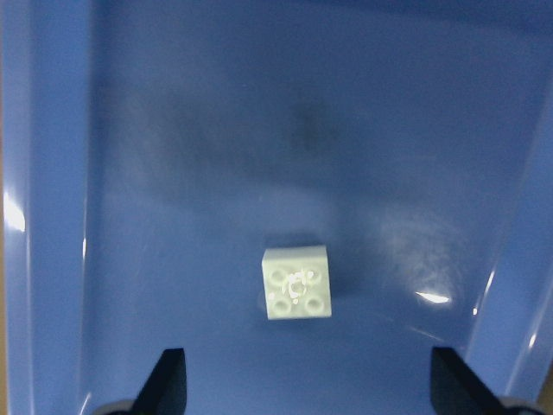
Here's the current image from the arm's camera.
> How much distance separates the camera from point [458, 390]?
Roughly 0.122 m
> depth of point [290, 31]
Roughly 0.196 m
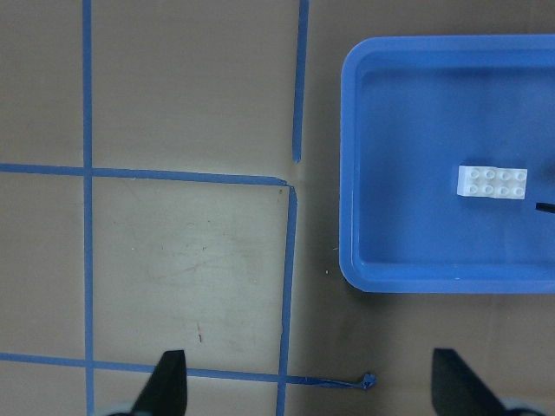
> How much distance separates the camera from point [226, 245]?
Roughly 0.473 m
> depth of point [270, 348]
Roughly 0.487 m
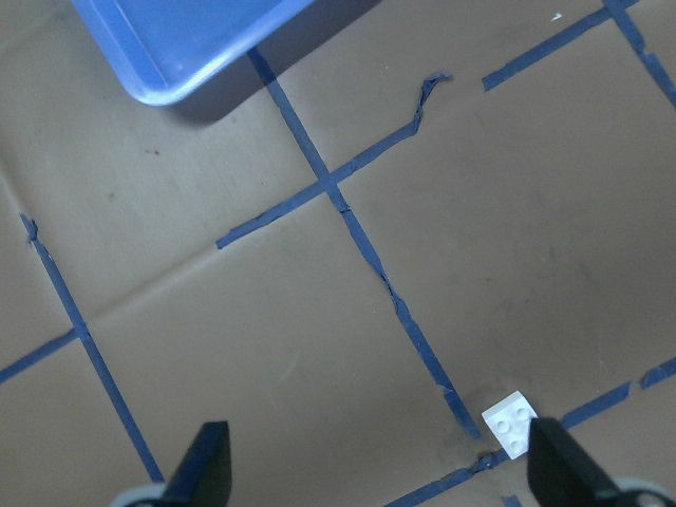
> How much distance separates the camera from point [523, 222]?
Roughly 0.352 m
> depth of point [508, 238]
Roughly 0.353 m
